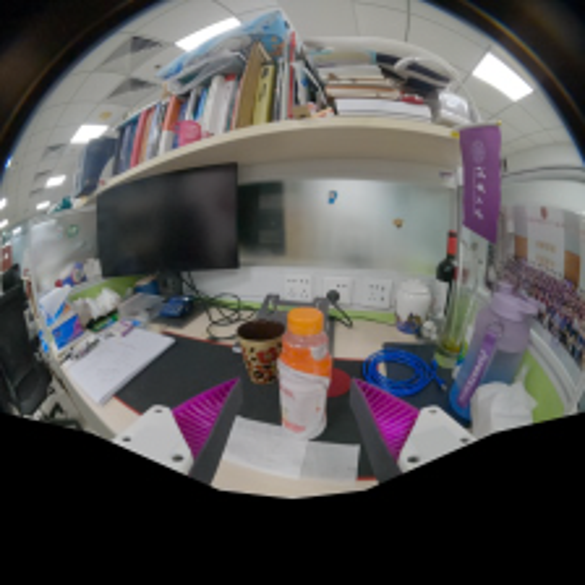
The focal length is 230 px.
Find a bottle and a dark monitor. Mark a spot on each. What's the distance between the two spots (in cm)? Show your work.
Bottle: pixel (306, 364), depth ≈ 23.3 cm
Dark monitor: pixel (181, 220), depth ≈ 60.8 cm
Difference across the image ≈ 45.8 cm
Depth difference = 60.8 − 23.3 = 37.5 cm
Total distance = √(difference across the image² + depth difference²) = √(45.8² + 37.5²) = 59.2 cm
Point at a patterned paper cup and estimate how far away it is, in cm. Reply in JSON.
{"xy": [259, 343], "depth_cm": 36.3}
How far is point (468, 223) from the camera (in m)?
0.314
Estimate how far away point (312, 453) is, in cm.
26.0
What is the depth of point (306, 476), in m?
0.222
